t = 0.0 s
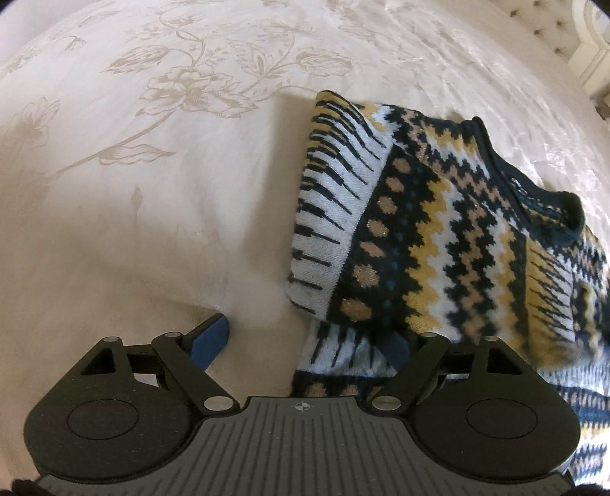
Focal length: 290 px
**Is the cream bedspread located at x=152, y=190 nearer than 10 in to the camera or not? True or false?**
True

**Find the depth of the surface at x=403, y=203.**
Estimated at 6.4 in.

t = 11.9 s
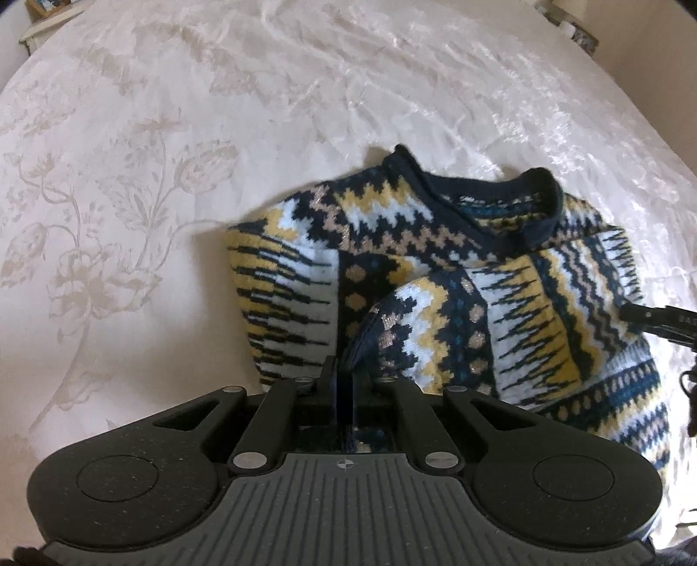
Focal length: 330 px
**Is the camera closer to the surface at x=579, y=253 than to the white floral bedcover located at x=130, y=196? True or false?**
False

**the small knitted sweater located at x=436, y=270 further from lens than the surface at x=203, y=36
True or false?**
False

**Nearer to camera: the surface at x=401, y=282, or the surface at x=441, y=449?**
The closer one is the surface at x=441, y=449.

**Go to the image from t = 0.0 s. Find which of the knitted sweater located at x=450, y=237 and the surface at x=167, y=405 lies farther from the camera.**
Looks like the knitted sweater located at x=450, y=237.

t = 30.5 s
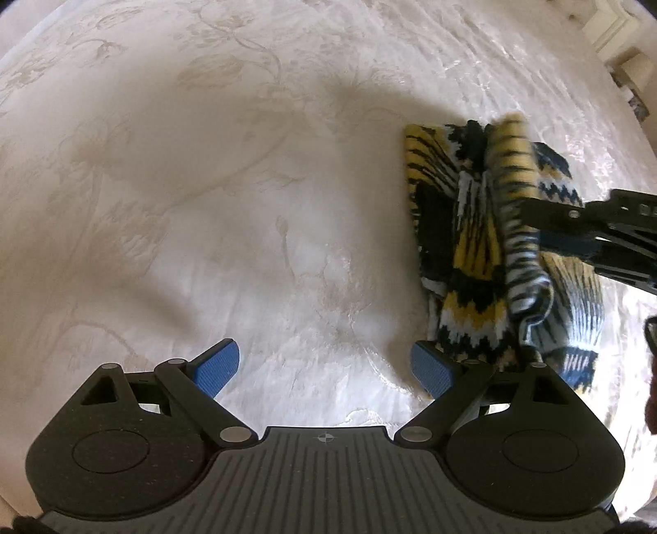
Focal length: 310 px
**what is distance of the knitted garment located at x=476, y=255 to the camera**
It's roughly 7.8 in from the lens.

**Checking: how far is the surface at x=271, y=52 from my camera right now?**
It's about 8.8 in away.

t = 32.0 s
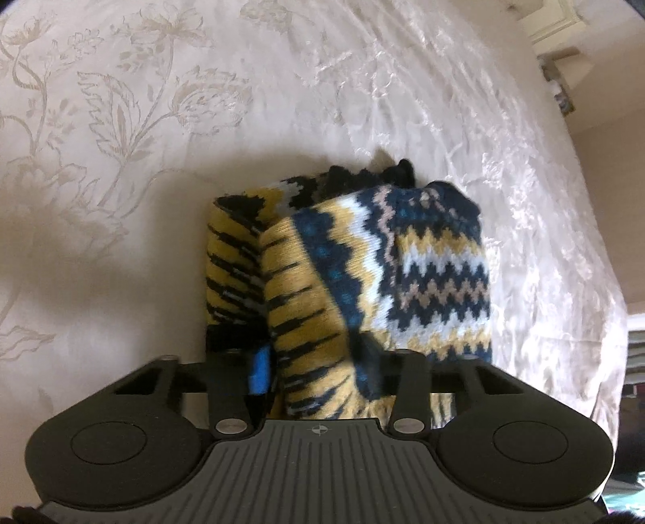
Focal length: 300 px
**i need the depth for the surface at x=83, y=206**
Roughly 4.4 in.

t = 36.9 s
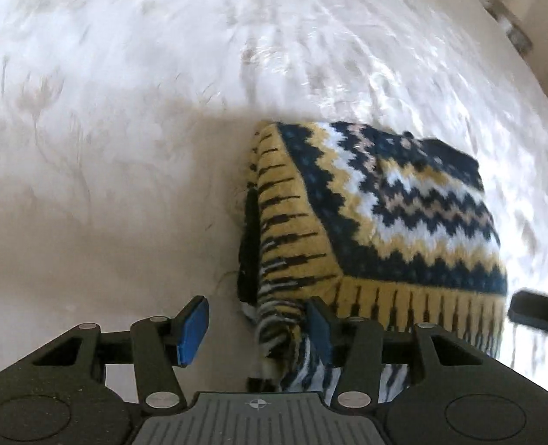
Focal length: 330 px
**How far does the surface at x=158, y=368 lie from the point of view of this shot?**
That's 2.8 in.

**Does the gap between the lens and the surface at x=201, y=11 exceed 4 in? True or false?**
True

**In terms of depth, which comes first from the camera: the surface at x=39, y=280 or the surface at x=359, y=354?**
The surface at x=359, y=354, it seems.

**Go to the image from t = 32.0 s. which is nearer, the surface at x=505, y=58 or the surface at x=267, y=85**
Going with the surface at x=267, y=85.

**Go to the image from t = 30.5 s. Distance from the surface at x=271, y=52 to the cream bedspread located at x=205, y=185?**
About 6.1 in apart.

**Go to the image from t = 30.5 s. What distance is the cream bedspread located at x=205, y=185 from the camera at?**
It's 7.1 in away.

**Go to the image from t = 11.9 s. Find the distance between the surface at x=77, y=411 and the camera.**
About 5.4 in.

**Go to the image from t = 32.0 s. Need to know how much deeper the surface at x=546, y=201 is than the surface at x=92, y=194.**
Estimated 13.0 in.

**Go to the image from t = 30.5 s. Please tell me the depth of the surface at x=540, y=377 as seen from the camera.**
Roughly 2.9 in from the viewpoint.

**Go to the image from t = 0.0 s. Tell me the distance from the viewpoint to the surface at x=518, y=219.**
About 7.5 in.

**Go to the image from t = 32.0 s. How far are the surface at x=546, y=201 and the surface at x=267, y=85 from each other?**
Roughly 21.6 in in a straight line.

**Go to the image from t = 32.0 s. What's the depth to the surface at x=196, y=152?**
Depth: 5.8 in.

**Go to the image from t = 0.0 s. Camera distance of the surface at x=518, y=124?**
I'd estimate 10.4 in.

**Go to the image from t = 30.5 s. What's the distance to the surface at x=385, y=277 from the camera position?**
The surface at x=385, y=277 sits about 7.7 in away.

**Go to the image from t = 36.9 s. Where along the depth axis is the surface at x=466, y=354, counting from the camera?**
Around 2.9 in.

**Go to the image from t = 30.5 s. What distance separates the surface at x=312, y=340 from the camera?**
Approximately 6.9 in.

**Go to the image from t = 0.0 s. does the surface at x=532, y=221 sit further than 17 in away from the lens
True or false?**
False

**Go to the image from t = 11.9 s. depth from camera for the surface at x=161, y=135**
That's 8.7 in.

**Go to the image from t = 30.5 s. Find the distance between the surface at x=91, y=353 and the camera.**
The surface at x=91, y=353 sits about 5.4 in away.

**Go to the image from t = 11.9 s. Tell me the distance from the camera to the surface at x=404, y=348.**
7.2 in from the camera.

